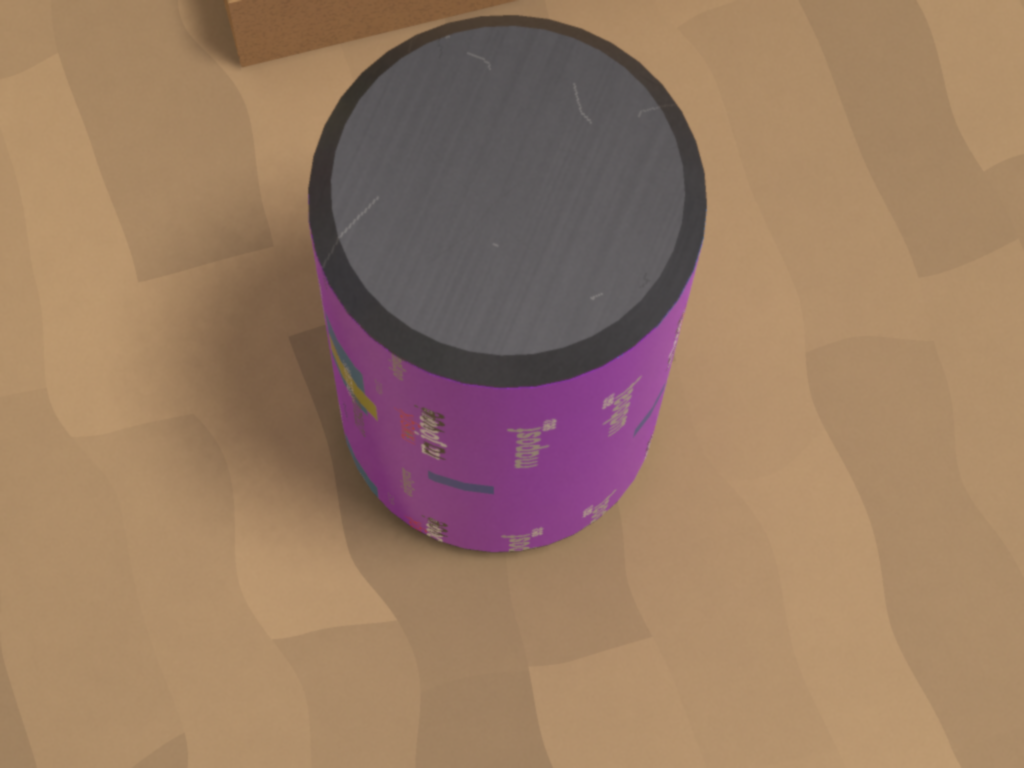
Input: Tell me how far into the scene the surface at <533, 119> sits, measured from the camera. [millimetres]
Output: 409 millimetres
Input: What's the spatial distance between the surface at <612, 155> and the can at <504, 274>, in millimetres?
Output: 27 millimetres
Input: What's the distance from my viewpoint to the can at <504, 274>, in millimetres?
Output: 401 millimetres
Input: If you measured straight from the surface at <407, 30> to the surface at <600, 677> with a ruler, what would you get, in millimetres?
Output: 150 millimetres
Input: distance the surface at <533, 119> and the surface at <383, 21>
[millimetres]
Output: 140 millimetres
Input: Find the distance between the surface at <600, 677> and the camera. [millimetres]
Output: 505 millimetres
